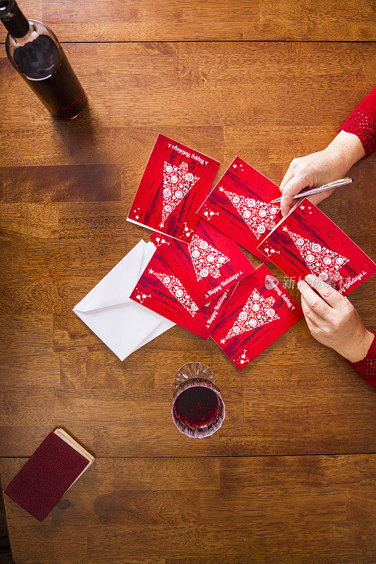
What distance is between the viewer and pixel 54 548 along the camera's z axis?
39.5 inches

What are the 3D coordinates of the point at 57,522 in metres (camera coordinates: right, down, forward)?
(-0.35, 0.64, 1.00)

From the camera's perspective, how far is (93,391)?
3.32 ft

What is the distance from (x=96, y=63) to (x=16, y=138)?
287 mm

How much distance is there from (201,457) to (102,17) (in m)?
1.18

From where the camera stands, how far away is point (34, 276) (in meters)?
1.00

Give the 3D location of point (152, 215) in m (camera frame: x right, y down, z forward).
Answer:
(-0.09, -0.18, 0.99)

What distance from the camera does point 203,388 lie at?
3.09 ft

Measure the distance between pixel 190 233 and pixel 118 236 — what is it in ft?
0.63

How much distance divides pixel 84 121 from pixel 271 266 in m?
0.63

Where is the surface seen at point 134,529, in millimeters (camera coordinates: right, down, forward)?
(-144, 666, 1009)

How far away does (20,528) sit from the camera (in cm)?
100

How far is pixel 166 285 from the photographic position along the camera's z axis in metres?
0.99

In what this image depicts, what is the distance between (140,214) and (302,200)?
424mm

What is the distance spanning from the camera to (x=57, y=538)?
1.00 m

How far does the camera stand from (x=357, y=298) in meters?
1.01

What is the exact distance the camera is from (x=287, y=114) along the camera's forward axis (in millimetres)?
989

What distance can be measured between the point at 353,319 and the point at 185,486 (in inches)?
24.8
